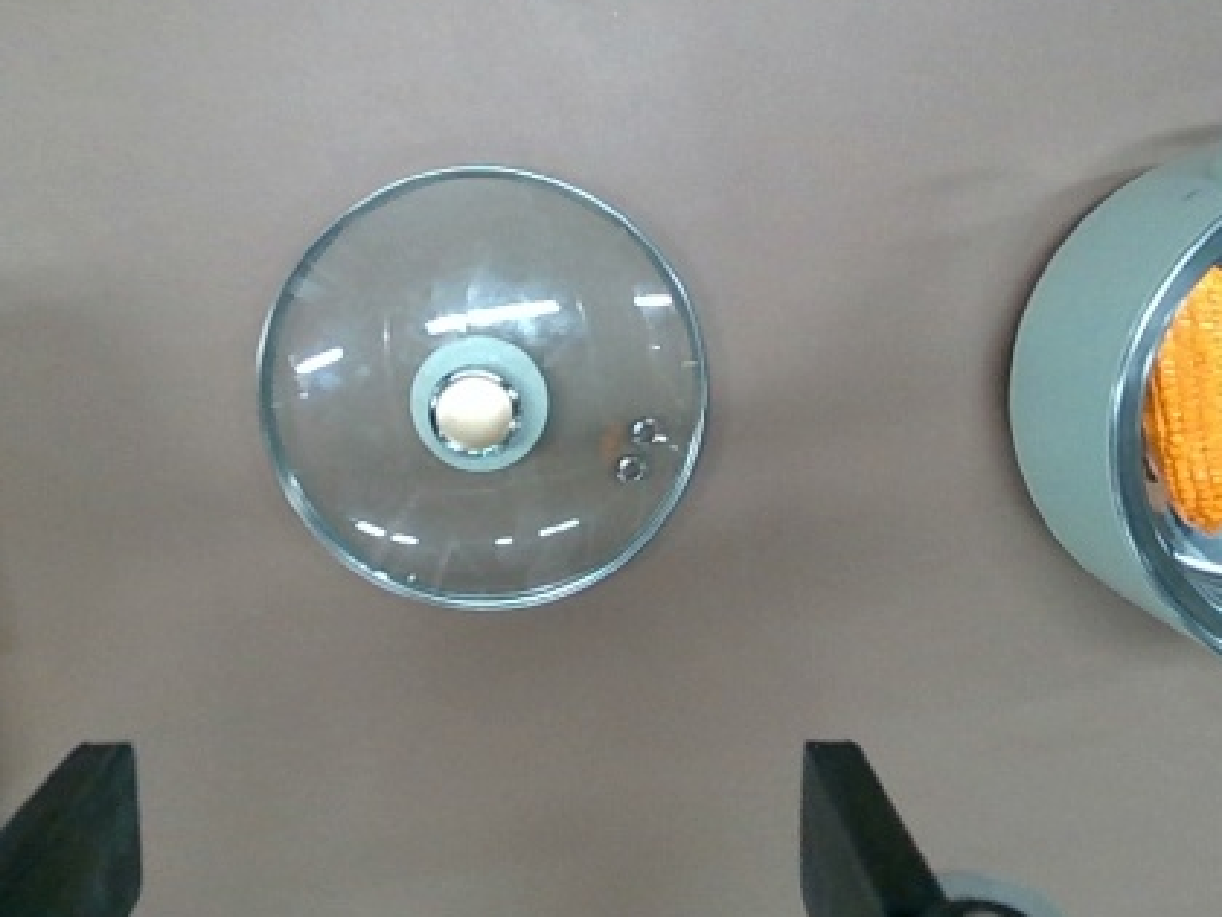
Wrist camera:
How much is the width of the lid seen at (481, 359)? (Unit: centimeters)
=> 23.9 cm.
What's the range from the camera to the corn? (Unit: centimeters)
=> 51.0 cm.
